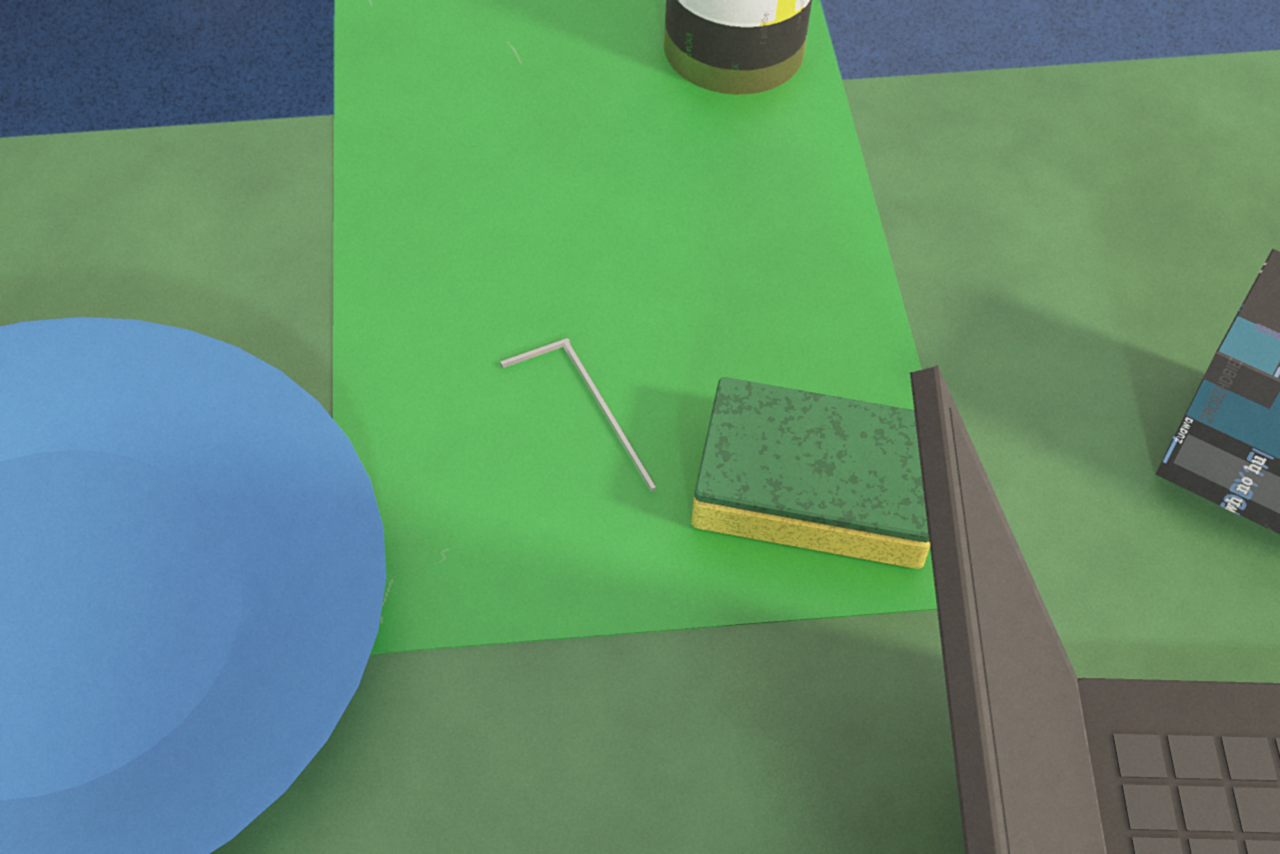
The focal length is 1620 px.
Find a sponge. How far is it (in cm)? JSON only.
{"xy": [813, 473], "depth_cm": 61.3}
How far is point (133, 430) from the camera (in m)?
0.636
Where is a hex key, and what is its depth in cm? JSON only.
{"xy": [595, 394], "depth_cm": 66.0}
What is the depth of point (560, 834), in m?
0.549
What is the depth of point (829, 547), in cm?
61.6
